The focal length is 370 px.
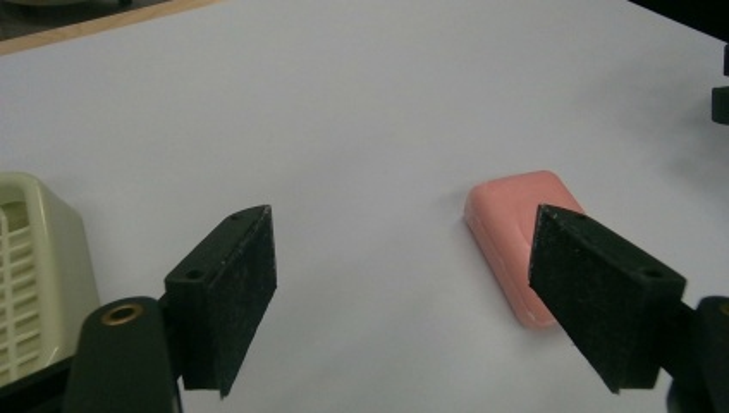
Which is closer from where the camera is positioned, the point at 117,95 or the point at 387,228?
the point at 387,228

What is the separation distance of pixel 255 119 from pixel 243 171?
0.156ft

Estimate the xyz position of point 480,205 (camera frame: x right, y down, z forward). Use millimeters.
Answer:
(60, -1, 194)

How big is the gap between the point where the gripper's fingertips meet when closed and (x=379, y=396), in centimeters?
8.8

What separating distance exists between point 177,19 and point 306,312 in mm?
302

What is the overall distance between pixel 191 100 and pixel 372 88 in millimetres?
133

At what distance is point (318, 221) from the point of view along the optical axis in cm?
21.3

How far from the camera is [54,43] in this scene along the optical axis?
30.3 centimetres

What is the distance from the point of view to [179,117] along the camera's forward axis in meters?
0.259

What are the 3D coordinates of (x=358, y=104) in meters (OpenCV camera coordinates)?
(-0.005, -0.076, 0.275)

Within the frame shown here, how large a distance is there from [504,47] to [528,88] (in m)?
0.059

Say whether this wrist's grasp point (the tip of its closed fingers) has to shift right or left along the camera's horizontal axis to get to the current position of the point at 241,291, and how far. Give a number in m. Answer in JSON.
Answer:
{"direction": "left", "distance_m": 0.035}

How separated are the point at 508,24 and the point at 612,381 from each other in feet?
1.180

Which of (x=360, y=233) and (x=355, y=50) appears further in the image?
(x=355, y=50)

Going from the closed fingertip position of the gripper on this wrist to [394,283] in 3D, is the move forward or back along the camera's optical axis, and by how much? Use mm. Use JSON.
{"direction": "forward", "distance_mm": 79}

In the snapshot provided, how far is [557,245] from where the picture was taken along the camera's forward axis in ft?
0.288

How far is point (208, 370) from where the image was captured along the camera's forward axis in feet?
0.226

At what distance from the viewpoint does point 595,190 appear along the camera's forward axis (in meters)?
0.236

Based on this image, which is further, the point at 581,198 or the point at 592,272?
the point at 581,198

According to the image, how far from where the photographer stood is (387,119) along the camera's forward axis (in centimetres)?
26.7

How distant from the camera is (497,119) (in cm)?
27.2

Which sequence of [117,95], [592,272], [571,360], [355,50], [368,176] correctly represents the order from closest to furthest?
1. [592,272]
2. [571,360]
3. [368,176]
4. [117,95]
5. [355,50]

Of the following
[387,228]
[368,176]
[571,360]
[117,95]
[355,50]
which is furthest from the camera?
[355,50]

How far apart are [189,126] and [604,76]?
0.329 metres

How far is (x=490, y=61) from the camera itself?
0.316 meters

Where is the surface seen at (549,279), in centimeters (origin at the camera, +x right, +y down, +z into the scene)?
(4.6, 1.8, 9.2)

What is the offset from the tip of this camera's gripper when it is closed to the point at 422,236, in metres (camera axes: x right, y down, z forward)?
(0.023, 0.009, 0.097)
